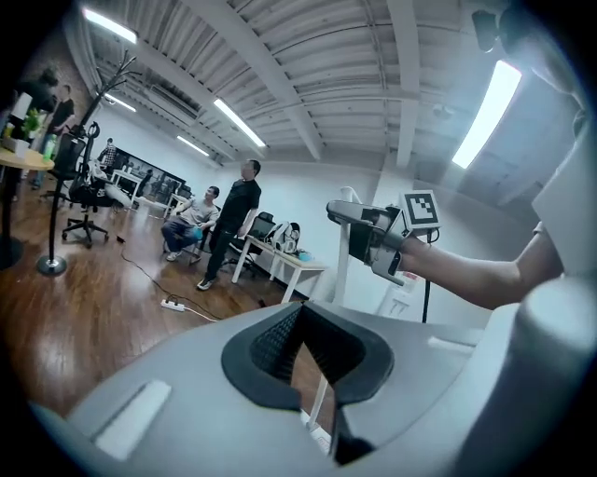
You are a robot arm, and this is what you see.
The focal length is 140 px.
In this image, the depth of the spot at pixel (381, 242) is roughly 218 millimetres.
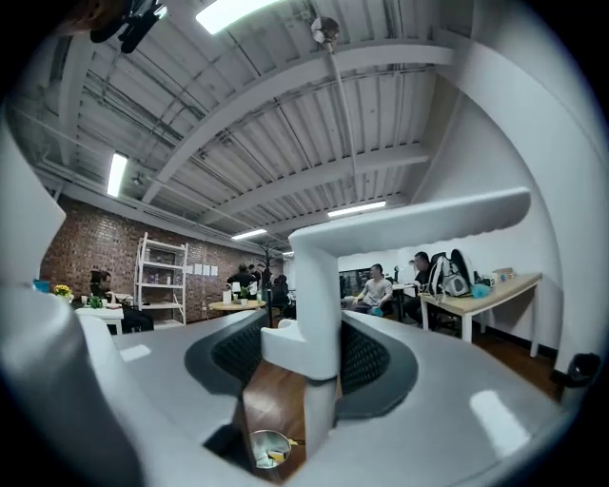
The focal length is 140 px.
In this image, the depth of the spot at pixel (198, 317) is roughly 3183 millimetres.
